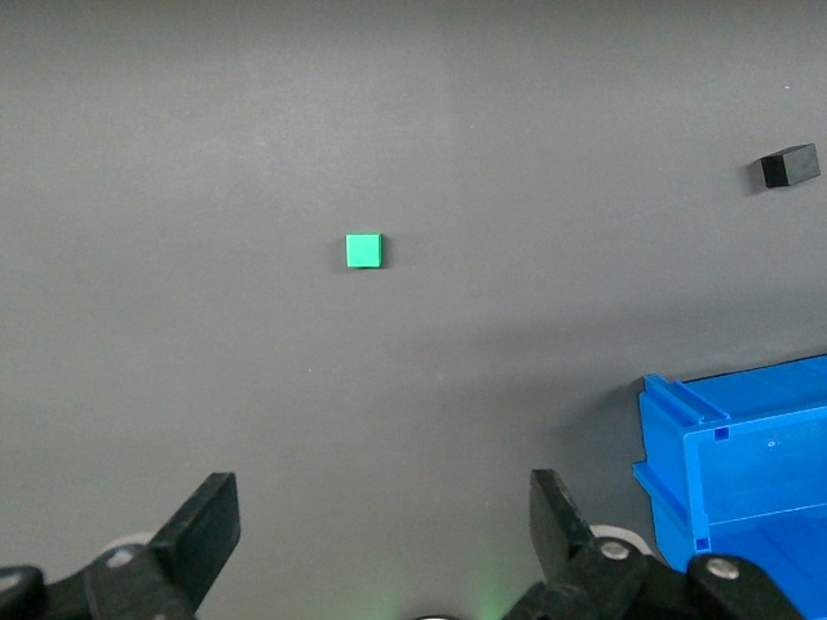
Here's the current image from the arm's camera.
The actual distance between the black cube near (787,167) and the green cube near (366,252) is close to 18.5 in.
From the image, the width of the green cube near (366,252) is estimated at 1.7 in.
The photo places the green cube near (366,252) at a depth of 22.4 in.
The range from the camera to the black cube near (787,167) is 21.3 in.
